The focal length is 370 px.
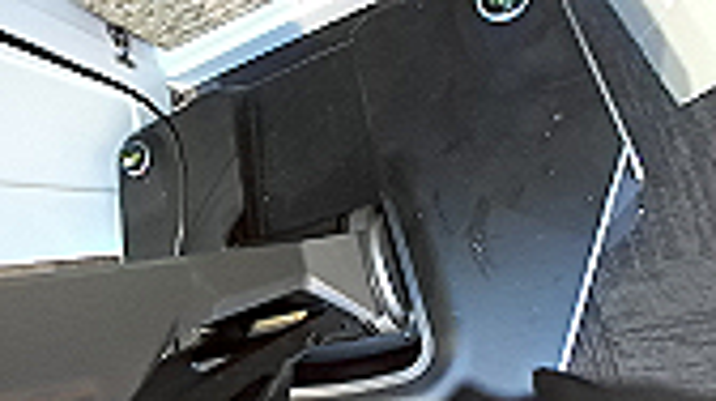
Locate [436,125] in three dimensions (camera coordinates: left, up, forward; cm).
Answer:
(-10.1, 8.8, 42.0)

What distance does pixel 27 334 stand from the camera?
105 mm

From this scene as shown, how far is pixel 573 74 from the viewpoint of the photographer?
377 mm

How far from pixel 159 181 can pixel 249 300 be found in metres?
0.436

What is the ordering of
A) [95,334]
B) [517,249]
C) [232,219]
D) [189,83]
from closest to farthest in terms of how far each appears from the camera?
[95,334]
[517,249]
[232,219]
[189,83]

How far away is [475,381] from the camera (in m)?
0.363

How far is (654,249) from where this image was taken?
0.571m

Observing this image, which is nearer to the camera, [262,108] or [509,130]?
[509,130]

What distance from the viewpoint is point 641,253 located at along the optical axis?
1.891ft

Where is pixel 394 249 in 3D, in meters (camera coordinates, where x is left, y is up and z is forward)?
(-0.047, -0.047, 0.379)

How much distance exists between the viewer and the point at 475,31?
41.9 cm

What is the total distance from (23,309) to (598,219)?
0.411m

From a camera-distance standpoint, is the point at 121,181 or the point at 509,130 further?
the point at 121,181

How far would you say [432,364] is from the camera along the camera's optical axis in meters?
0.377

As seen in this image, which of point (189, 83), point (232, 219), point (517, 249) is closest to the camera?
point (517, 249)

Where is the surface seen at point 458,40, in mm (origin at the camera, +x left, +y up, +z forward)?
(-127, 187, 425)

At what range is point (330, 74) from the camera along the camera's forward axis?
1.747ft

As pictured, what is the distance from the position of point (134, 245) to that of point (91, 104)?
28.3cm

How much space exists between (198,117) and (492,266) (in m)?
0.453

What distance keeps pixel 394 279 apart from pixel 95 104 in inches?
24.66

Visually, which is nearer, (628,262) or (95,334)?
(95,334)

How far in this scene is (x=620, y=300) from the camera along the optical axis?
583mm

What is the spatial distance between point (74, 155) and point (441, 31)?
58.9cm
